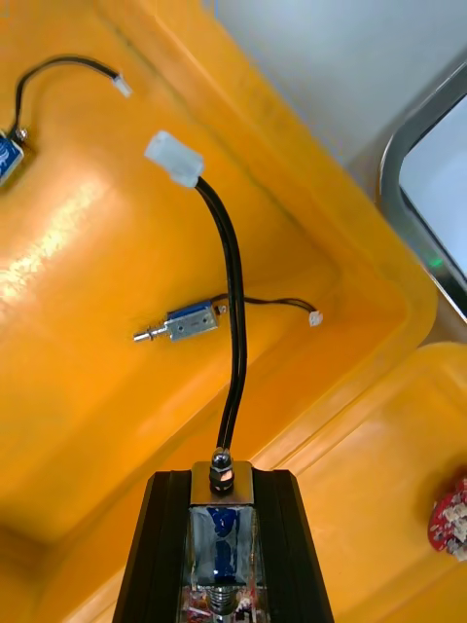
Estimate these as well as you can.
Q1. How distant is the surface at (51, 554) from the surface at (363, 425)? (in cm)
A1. 25.4 cm.

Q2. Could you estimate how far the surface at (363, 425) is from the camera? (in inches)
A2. 11.2 in.

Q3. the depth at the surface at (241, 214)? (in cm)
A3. 21.9 cm.

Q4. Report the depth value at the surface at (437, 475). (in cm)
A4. 30.9 cm.

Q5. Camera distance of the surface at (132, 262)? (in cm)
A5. 22.2 cm.

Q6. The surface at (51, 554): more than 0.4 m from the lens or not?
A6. No.

